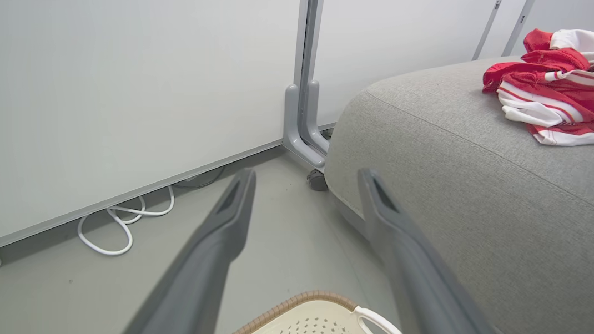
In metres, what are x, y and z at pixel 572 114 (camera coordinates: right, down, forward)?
(0.342, -0.065, 0.300)

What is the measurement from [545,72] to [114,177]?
742mm

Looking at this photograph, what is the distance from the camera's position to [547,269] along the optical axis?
0.917ft

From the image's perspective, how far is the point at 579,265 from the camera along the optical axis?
256 mm

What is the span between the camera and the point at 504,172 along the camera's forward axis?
30.8cm

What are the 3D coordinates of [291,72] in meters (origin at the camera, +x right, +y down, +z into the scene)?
(-0.012, -0.245, 0.697)

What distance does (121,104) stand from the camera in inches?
19.38

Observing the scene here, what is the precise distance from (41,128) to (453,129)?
2.066 ft

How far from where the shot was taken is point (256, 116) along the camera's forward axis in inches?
27.51

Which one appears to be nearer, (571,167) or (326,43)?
(571,167)

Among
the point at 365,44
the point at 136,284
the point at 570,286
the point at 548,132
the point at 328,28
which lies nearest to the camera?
the point at 570,286

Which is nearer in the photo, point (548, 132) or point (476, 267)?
point (548, 132)

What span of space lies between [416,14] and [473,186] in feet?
2.552

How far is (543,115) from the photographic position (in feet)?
1.025

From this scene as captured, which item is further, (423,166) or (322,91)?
(322,91)

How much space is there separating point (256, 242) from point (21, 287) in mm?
423

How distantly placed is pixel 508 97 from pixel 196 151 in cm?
60.5

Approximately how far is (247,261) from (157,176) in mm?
270

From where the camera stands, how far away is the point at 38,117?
1.403 feet

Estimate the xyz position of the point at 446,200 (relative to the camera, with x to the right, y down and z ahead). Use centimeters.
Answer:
(20.7, 4.6, 36.1)

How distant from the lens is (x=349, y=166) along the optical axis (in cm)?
50.4

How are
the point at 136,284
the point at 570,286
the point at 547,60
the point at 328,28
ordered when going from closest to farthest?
1. the point at 570,286
2. the point at 547,60
3. the point at 136,284
4. the point at 328,28

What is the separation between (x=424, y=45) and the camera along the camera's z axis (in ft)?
3.236
